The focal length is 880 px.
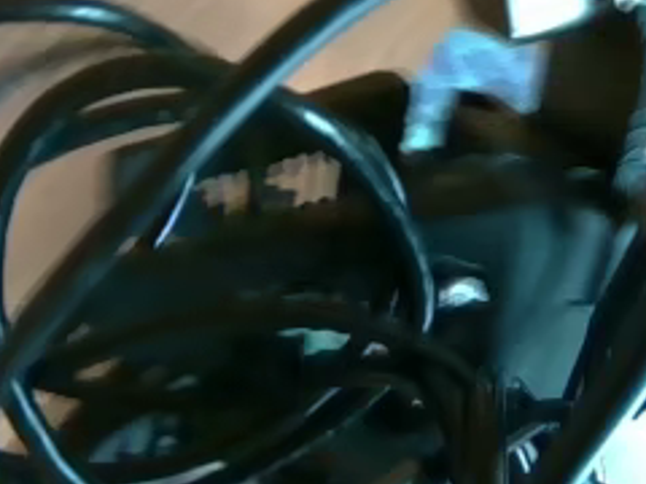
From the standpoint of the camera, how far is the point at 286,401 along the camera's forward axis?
0.174m

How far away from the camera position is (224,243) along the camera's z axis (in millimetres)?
167

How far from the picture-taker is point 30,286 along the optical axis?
0.405 metres

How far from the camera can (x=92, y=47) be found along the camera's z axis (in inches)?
15.86

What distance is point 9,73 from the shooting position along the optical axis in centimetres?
36.6

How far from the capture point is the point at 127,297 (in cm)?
16.7

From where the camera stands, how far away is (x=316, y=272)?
0.556ft
